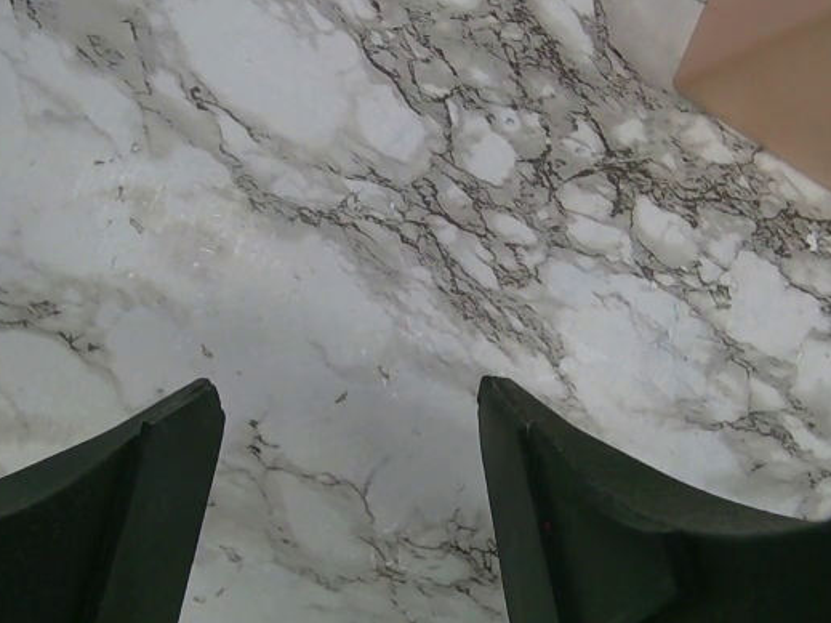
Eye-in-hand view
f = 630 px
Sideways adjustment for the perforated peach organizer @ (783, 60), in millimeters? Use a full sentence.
The lateral shift required before the jaws line up with the perforated peach organizer @ (783, 60) is 161 millimeters to the right.

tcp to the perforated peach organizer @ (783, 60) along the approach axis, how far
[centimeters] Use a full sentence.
Projected onto the approach axis, the distance from the fingertips to the perforated peach organizer @ (783, 60) comes to 14.0 centimeters.

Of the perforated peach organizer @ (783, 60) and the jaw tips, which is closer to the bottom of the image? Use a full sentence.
The jaw tips are nearer the bottom of the image than the perforated peach organizer @ (783, 60).

